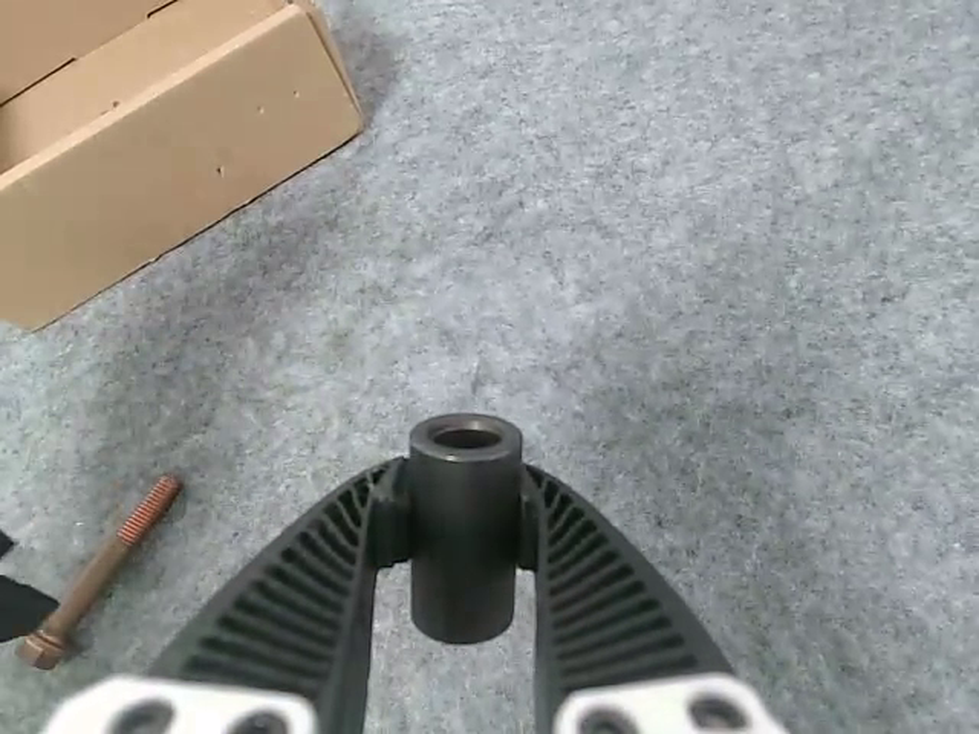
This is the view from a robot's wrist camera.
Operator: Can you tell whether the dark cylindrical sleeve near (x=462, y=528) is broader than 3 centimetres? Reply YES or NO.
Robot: NO
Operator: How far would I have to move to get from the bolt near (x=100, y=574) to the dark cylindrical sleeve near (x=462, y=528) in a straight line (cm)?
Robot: 19.4
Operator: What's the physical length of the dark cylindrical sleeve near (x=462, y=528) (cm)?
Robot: 4.3
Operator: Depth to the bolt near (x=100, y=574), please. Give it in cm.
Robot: 24.8
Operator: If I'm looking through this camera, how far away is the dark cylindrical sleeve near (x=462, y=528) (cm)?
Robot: 12.0
